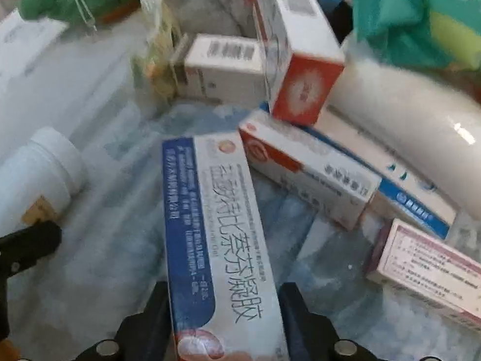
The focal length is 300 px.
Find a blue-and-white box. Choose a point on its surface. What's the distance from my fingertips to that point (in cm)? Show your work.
Where the fingertips would meet: at (229, 293), depth ≈ 12.9 cm
Blue-and-white box: at (223, 268), depth ≈ 11.1 cm
Forward = object depth - fingertip depth = 11.1 - 12.9 = -1.8 cm
Right of the fingertips ≈ -0.2 cm
Down from the fingertips ≈ -1.5 cm
Straight-line distance = √(forward² + right² + down²) = √((-1.8)² + (-0.2)² + (-1.5)²) = 2.4 cm
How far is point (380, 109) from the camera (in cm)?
11.6
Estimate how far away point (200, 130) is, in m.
0.188
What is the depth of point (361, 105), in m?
0.121
